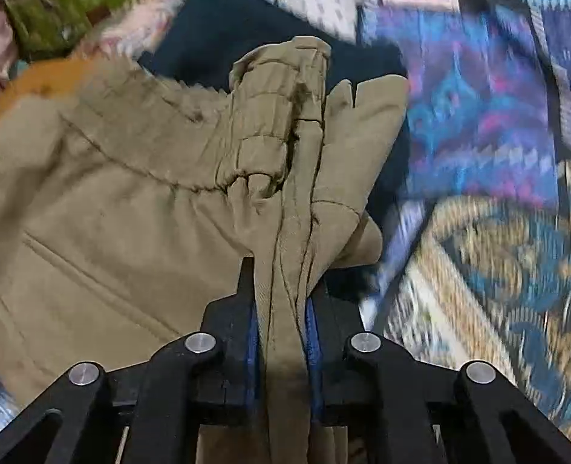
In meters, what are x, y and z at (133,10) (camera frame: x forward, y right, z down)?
(0.697, -0.350, -0.498)

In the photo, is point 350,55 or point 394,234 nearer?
point 394,234

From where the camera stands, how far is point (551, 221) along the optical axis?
14.8cm

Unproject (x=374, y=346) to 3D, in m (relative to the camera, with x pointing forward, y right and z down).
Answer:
(0.078, 0.019, 0.025)

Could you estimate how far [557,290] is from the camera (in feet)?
0.43

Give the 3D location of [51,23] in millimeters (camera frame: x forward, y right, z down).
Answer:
(1049, -896, -758)

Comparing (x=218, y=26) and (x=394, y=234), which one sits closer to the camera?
(x=394, y=234)

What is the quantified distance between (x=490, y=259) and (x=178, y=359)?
0.433ft

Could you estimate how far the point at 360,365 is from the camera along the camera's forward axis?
7.5cm

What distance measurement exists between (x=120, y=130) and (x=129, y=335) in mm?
104

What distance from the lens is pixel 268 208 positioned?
132 mm

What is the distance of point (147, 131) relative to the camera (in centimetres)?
17.4

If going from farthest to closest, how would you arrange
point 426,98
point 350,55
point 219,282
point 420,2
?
point 420,2
point 426,98
point 350,55
point 219,282

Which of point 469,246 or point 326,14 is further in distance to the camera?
point 326,14

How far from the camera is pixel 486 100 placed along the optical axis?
25.1 centimetres

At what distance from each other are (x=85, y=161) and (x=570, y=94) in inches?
14.61

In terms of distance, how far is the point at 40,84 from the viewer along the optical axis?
1.757 feet

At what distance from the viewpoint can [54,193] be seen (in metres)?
0.17

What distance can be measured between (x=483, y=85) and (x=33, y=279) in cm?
36.1

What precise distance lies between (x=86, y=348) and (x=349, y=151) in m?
0.13

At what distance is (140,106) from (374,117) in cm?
12.0

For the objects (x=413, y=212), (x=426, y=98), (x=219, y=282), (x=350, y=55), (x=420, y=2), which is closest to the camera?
(x=219, y=282)

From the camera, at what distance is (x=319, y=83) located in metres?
0.15
